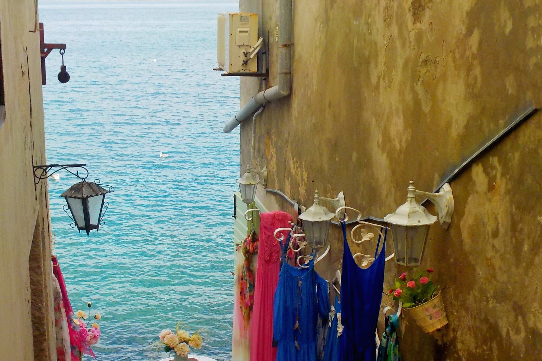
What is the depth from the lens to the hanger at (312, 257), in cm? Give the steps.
Edge pixels: (297, 262), (330, 248)
Real size across the view ≈ 25.4 cm
Apparent size = sqrt((330 - 297)^2 + (262 - 248)^2) = 36 px
Focal length ≈ 870 px
Depth = focal length * real size / apparent size = 870 * 25.4 / 36 = 613.8 cm
